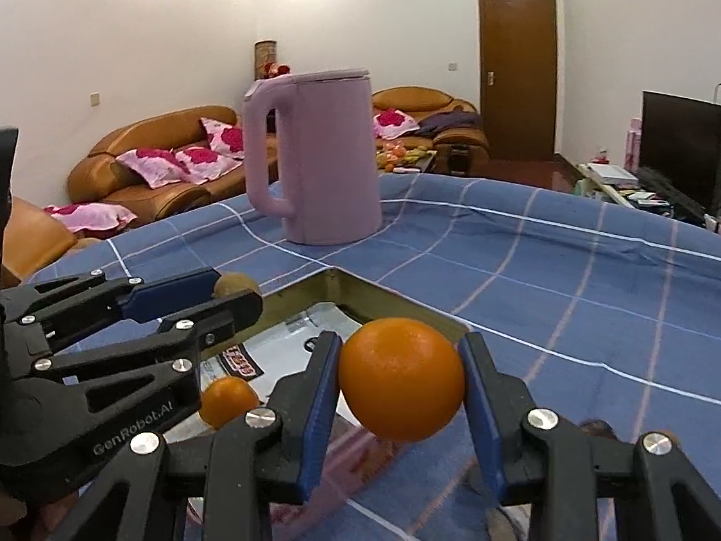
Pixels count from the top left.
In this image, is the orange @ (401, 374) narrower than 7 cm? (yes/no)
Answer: yes
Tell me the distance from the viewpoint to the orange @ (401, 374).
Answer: 9.9 cm
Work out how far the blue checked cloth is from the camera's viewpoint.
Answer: 31.2 cm
